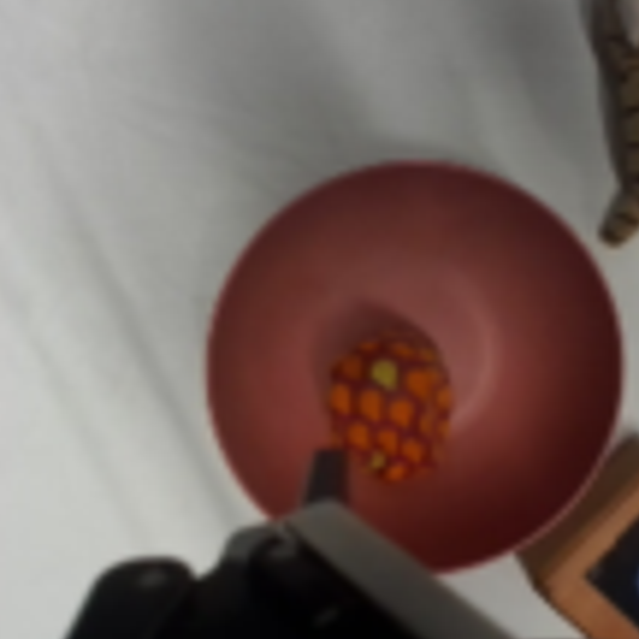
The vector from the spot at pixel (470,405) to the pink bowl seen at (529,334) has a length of 5cm.
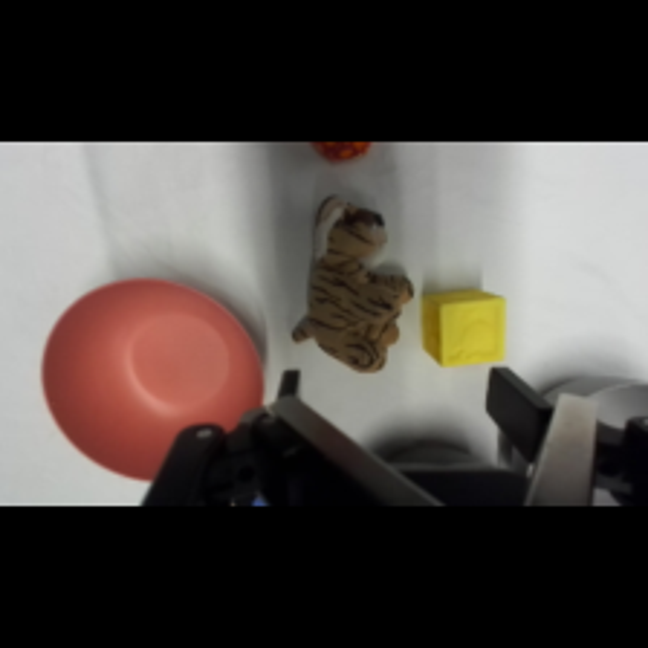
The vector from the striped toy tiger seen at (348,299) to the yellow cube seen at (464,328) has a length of 11cm.
